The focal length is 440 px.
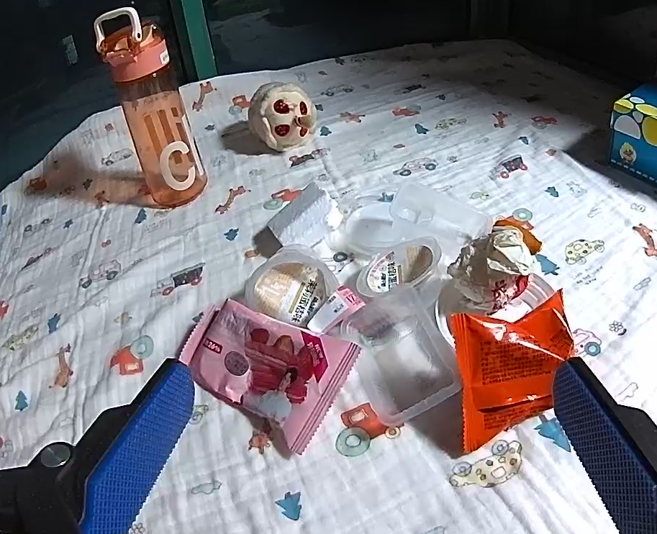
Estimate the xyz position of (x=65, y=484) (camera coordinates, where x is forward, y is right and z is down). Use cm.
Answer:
(6.5, -5.0, 4.1)

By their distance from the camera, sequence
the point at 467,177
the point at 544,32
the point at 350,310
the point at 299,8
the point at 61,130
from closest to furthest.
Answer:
1. the point at 350,310
2. the point at 467,177
3. the point at 61,130
4. the point at 299,8
5. the point at 544,32

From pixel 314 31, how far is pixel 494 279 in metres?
0.613

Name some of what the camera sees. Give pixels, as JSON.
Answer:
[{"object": "water bottle", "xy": [157, 121]}]

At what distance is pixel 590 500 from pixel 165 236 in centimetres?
45.5

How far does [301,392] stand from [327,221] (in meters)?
0.170

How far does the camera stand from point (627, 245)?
34.8cm

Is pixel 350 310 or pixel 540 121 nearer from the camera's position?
pixel 350 310

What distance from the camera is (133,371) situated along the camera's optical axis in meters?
0.333

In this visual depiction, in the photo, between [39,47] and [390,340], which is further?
[39,47]

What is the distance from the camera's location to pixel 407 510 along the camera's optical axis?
22.8 cm

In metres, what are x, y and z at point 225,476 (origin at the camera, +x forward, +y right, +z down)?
(0.261, -0.069, 0.136)

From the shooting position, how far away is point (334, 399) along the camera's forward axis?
11.55 inches

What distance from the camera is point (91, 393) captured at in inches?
12.60

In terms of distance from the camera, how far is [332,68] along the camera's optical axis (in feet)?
2.387

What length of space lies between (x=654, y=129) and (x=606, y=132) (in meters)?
0.149

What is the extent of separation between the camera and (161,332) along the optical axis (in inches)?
14.18

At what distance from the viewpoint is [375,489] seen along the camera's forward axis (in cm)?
24.2
